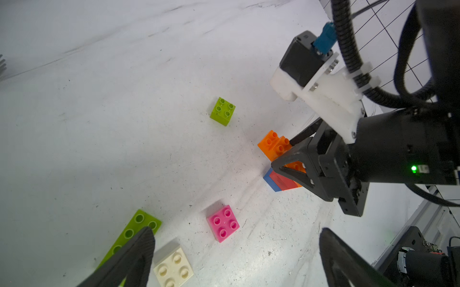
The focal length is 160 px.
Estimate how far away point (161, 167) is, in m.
0.22
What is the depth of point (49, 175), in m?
0.17
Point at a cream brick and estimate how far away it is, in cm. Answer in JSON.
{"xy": [172, 267], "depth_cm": 17.2}
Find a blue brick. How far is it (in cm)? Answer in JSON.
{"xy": [269, 180], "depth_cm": 26.0}
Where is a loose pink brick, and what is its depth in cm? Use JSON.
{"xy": [223, 223], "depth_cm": 20.5}
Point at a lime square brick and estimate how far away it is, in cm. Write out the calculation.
Location: (222, 111)
Edges: (217, 121), (228, 102)
Span in the image = sqrt((228 - 217)**2 + (121 - 102)**2) = 22 px
True span ~ 3.5 cm
Distance = focal length * true span / span in the image = 160 * 3.5 / 22 = 25.5 cm
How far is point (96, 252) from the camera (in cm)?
16.8
